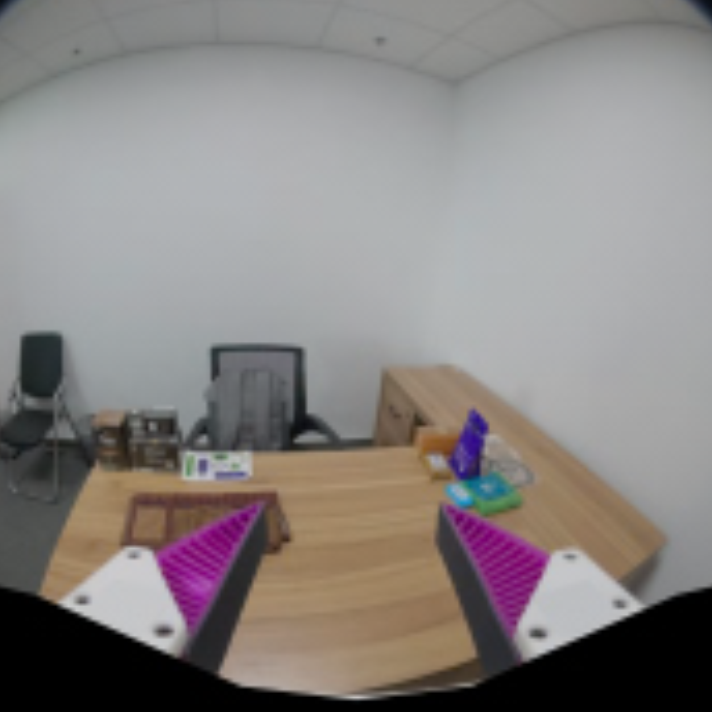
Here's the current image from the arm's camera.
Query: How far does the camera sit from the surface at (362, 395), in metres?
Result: 2.322 metres
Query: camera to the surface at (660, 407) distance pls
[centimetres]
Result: 84.4 centimetres
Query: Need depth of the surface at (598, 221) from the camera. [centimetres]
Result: 107.7 centimetres
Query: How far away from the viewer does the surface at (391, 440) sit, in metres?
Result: 1.746 metres
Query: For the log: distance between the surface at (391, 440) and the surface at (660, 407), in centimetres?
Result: 124.2 centimetres
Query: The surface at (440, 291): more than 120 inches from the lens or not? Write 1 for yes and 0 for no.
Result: 0
